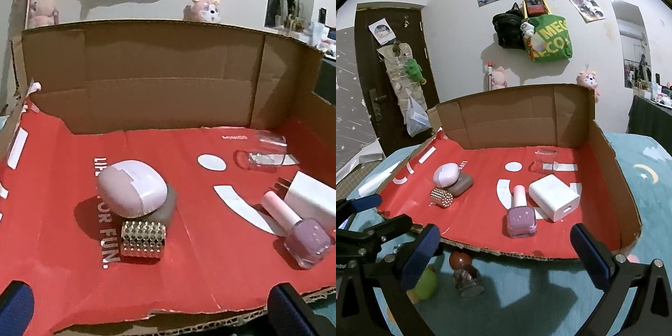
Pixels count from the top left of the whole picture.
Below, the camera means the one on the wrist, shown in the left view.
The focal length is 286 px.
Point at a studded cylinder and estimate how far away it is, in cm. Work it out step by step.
Location: (143, 240)
Edges: (120, 238), (165, 241)
Apparent size = sqrt((165 - 120)^2 + (241 - 238)^2) = 45 px
True size ≈ 3.1 cm
Distance = focal length * true size / apparent size = 286 * 3.1 / 45 = 19.7 cm
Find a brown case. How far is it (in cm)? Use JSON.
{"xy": [168, 209], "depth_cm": 21.6}
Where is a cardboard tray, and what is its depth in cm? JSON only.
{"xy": [106, 331], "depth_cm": 13.1}
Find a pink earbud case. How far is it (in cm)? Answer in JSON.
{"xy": [132, 188], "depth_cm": 19.4}
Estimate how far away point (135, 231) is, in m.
0.192
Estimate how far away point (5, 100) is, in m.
1.236
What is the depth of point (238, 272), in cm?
19.7
